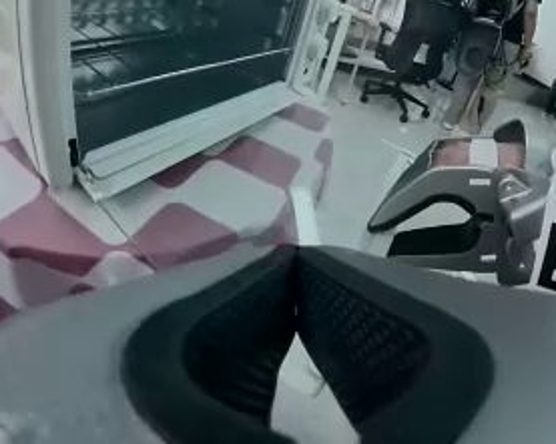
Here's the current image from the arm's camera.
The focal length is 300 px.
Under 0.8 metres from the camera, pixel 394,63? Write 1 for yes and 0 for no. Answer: 0
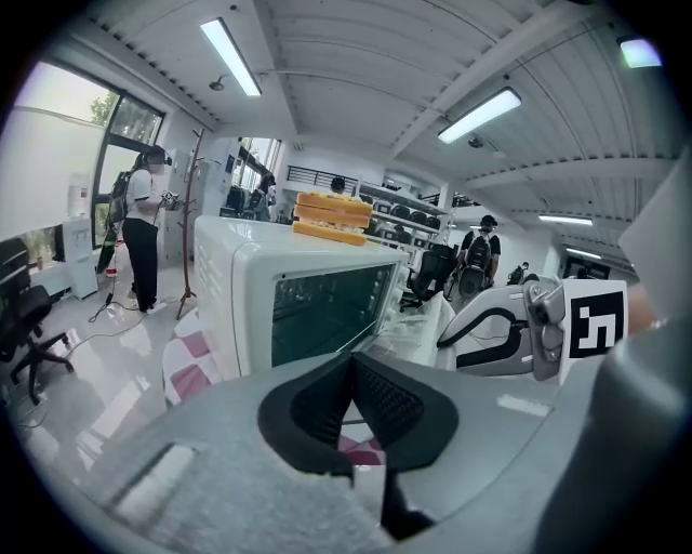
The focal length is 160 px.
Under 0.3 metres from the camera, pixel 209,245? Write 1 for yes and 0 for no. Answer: 1
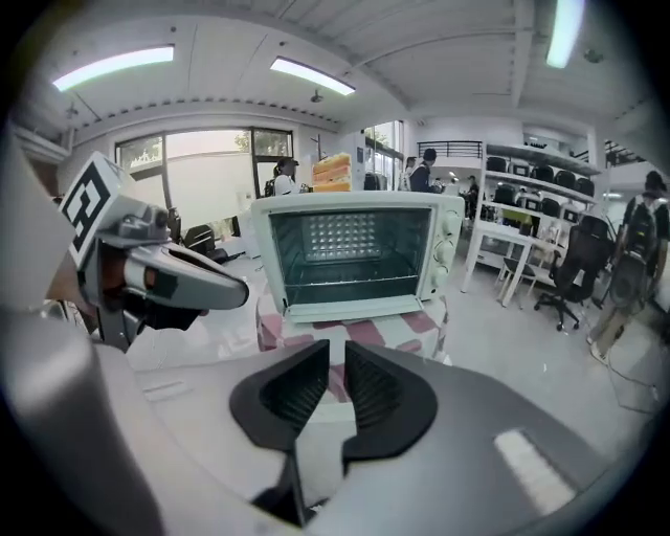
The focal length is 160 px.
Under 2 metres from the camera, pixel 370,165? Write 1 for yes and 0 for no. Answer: 0
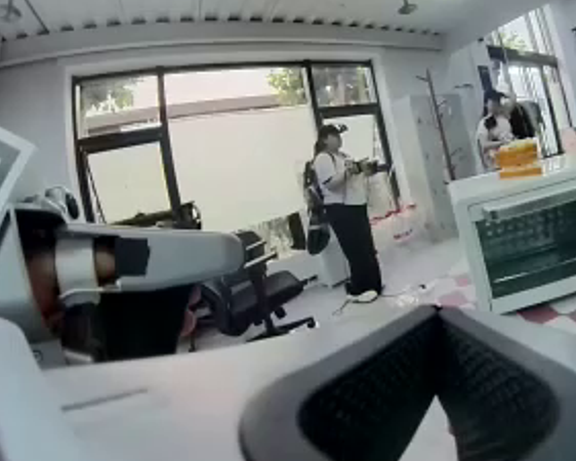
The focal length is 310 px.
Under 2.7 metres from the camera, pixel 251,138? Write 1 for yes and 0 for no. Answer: 0
